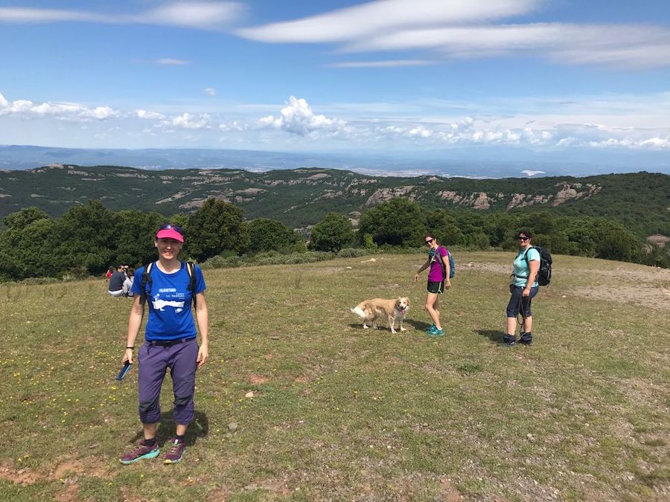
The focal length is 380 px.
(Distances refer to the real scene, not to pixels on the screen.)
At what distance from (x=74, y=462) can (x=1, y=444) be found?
4.60ft

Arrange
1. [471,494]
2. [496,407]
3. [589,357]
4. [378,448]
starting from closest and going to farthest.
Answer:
[471,494] < [378,448] < [496,407] < [589,357]

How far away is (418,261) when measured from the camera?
106 feet

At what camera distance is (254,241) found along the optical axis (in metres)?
69.5

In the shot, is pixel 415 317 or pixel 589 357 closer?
pixel 589 357

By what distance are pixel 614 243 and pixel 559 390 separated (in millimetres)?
60262

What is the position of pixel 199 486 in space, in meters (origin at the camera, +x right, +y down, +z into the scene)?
(-1.72, 3.01, 4.81)

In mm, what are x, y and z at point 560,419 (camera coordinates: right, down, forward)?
(4091, 3046, 6828)

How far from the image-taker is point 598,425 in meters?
6.61

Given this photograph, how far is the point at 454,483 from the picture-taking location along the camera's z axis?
5.06 meters

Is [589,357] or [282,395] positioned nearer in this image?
[282,395]

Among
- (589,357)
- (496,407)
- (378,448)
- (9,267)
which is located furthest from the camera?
(9,267)

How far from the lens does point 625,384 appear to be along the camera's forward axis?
330 inches

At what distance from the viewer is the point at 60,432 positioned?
605 centimetres

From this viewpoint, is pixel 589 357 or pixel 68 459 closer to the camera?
pixel 68 459

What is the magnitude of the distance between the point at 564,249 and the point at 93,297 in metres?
67.9

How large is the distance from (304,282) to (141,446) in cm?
1698

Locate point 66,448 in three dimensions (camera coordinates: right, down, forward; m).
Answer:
(-3.99, 2.94, 5.60)

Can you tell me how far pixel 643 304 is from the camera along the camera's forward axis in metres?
17.7

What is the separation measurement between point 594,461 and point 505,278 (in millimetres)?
20060

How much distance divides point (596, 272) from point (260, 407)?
28.1m

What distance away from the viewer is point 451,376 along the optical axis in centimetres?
863

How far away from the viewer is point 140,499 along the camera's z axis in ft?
15.0
